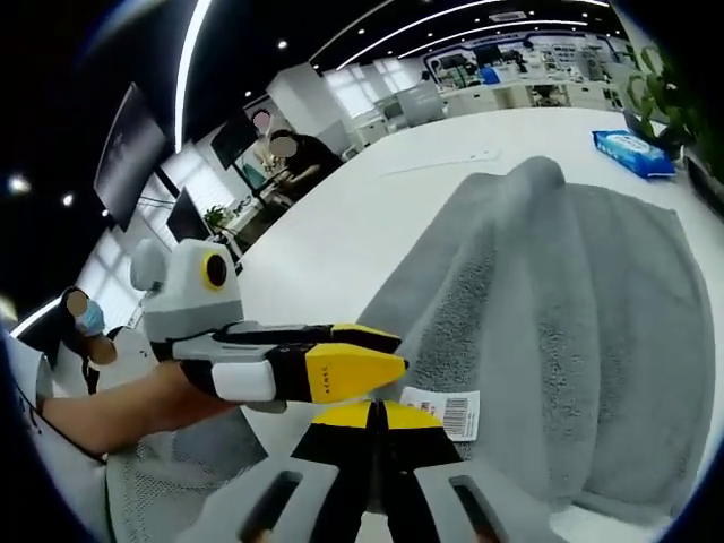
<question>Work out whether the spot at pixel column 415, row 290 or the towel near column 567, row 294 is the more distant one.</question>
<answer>The spot at pixel column 415, row 290 is the farther one.</answer>
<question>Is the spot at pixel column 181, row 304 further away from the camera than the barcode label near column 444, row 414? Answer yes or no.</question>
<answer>No</answer>
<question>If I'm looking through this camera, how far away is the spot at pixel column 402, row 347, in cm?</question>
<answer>The depth is 19.8 centimeters.</answer>
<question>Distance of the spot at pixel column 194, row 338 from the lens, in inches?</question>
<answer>Depth: 4.5 inches.</answer>
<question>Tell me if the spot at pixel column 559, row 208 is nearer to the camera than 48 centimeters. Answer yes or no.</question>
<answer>Yes</answer>
